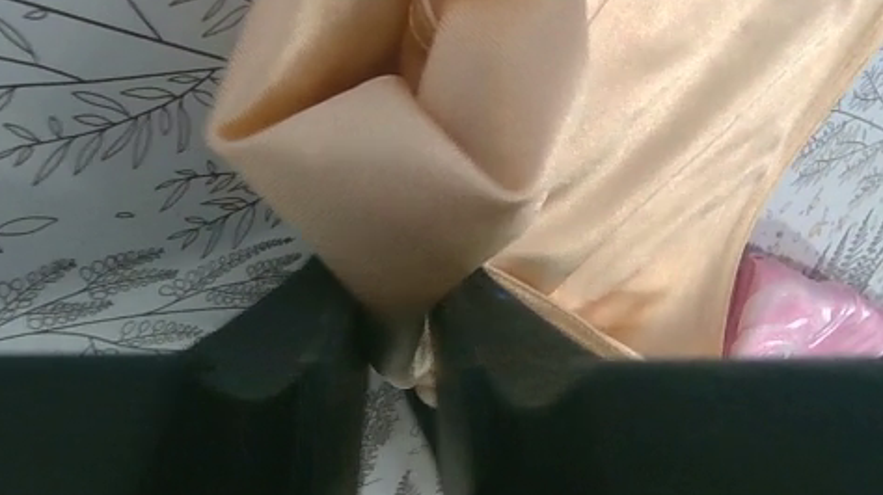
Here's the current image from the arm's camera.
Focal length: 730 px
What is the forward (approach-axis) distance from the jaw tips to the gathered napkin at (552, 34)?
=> 5 mm
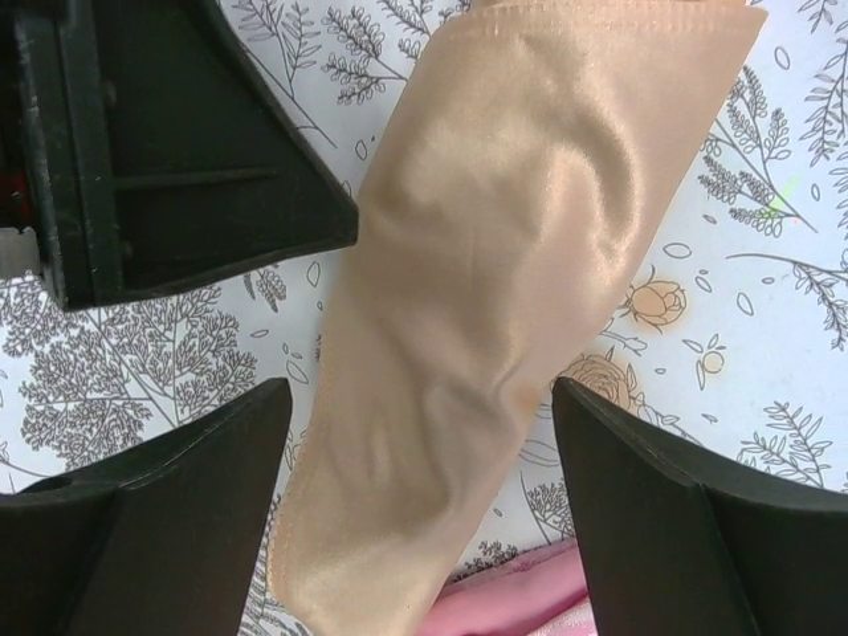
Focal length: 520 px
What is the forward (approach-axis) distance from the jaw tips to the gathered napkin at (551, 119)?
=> 55 mm
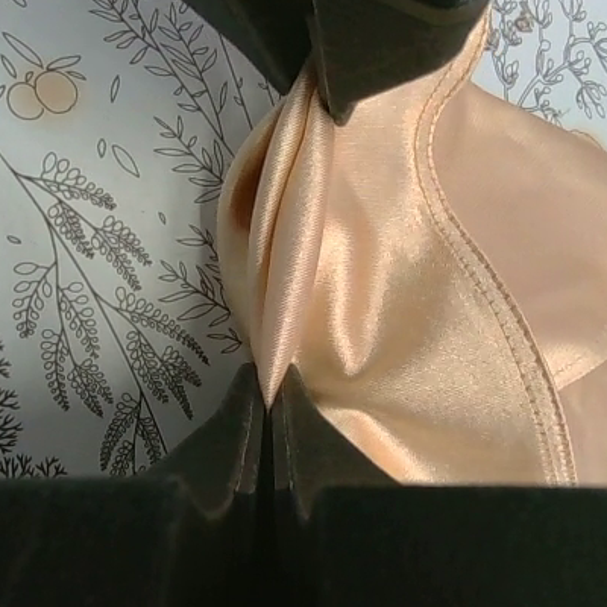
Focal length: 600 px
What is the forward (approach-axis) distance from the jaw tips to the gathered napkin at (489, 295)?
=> 12 mm
